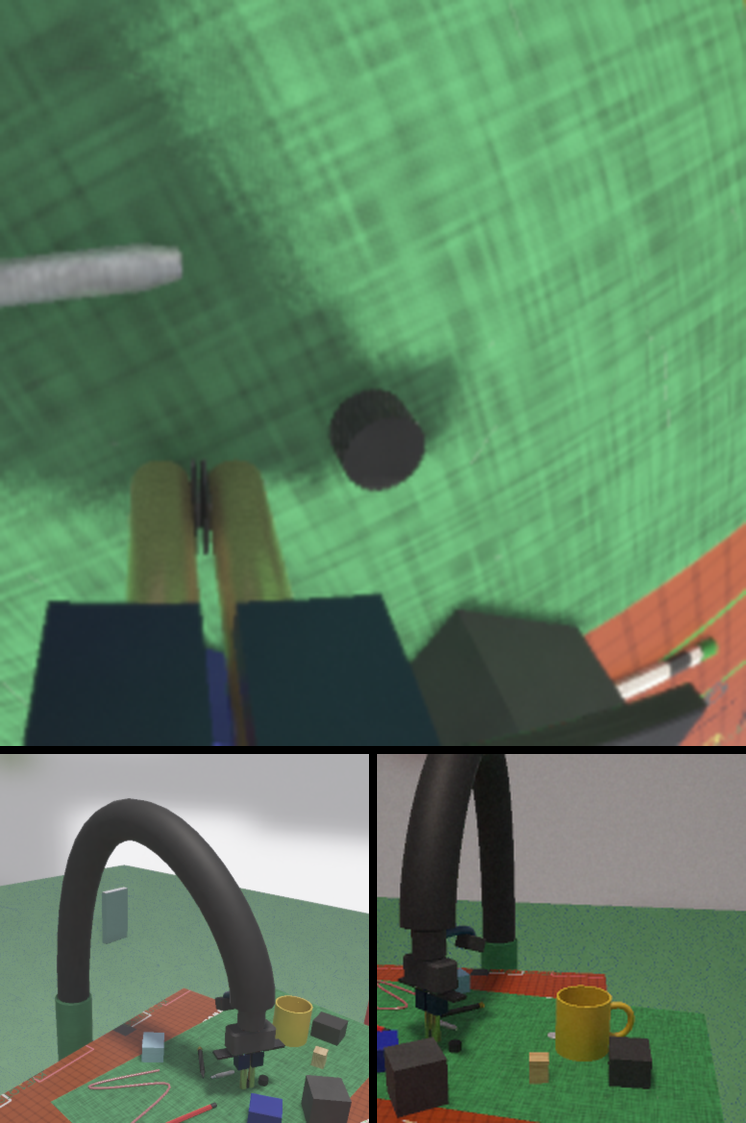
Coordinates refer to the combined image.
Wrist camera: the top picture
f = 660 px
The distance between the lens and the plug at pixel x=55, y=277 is 4.2 in.
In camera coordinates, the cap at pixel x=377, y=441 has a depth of 5.5 in.
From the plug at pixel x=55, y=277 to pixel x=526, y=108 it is 4.0 in.
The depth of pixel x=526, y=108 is 5.3 in.
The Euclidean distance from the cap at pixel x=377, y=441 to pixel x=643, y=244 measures 3.4 in.
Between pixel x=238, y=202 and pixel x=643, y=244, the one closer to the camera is pixel x=238, y=202.
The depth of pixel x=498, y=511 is 7.2 in.
